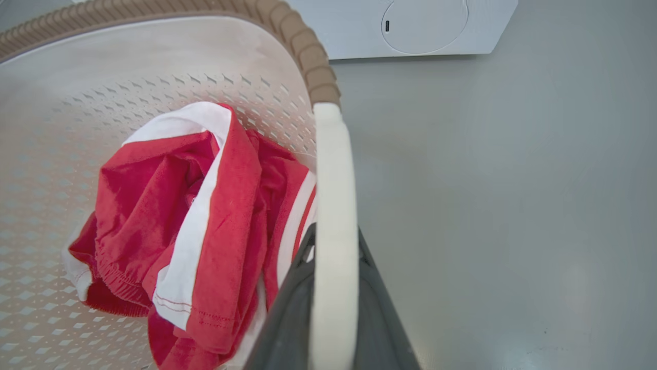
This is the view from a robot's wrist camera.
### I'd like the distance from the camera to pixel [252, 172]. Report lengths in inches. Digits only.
5.9

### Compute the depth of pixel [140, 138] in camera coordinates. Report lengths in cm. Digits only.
17.0

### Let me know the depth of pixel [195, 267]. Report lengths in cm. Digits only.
12.9

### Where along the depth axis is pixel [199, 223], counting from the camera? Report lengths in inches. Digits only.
5.2

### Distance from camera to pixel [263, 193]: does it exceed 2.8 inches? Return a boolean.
true

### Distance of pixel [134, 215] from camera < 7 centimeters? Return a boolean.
false

